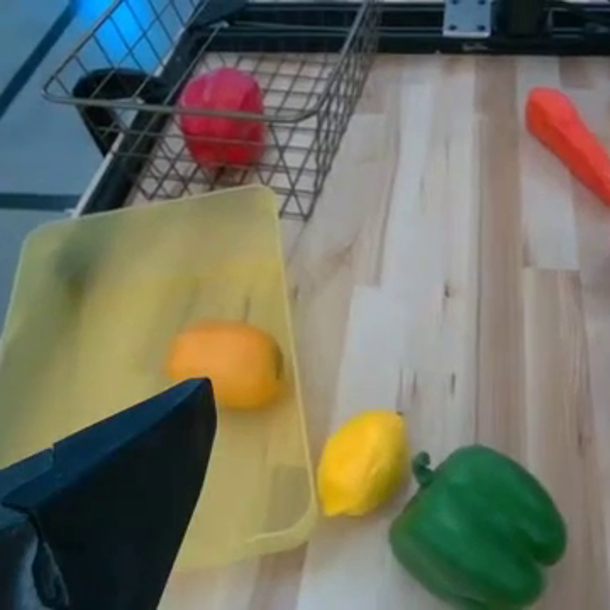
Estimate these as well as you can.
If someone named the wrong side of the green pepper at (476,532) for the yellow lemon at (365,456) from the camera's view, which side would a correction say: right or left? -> Left.
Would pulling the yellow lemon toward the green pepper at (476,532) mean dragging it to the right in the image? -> Yes.
